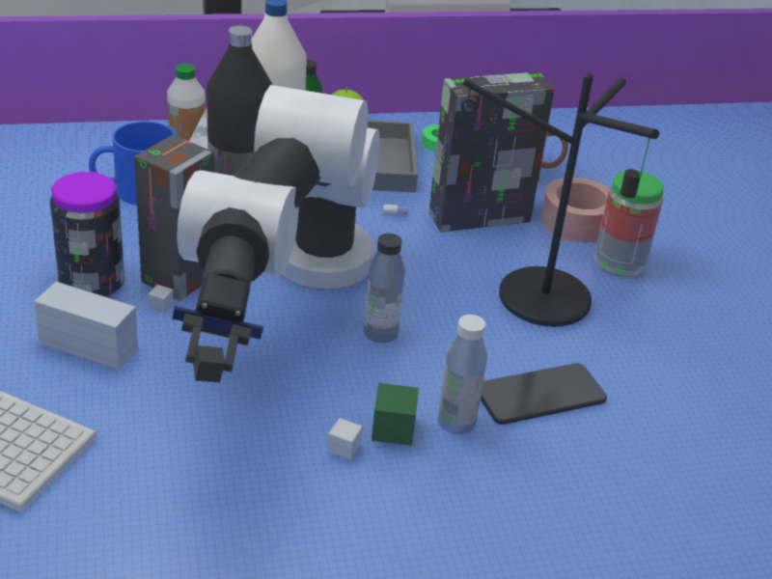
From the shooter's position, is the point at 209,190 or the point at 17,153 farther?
the point at 17,153

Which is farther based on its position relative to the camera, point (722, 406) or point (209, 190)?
point (722, 406)

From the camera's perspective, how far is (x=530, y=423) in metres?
1.398

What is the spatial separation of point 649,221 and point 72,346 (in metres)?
0.787

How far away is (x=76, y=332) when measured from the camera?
140.8 cm

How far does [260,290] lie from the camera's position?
61.78 inches

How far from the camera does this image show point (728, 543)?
4.156 ft

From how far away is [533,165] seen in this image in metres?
1.697

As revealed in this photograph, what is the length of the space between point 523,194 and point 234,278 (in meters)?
0.635

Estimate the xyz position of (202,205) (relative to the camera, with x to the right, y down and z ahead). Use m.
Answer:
(-0.206, -0.095, 1.302)

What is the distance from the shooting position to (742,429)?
1419mm

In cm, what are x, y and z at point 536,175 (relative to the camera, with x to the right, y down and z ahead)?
(22.1, -16.8, 170.9)

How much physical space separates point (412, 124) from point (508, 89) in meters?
0.324

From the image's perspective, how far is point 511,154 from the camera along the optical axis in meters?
1.674

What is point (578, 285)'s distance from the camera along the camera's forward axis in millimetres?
1614

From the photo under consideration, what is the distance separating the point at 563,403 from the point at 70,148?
0.899 m

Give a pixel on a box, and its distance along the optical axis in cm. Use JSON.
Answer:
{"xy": [161, 211], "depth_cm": 147.0}

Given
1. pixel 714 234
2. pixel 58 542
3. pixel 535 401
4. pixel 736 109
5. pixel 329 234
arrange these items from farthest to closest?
pixel 736 109
pixel 714 234
pixel 329 234
pixel 535 401
pixel 58 542

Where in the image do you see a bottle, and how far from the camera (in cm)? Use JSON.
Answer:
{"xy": [463, 377], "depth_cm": 132.1}
